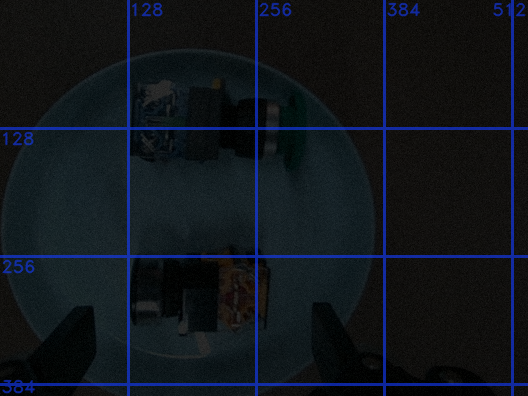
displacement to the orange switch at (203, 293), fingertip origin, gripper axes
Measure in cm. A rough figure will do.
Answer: Left 0 cm, up 0 cm, forward 1 cm.
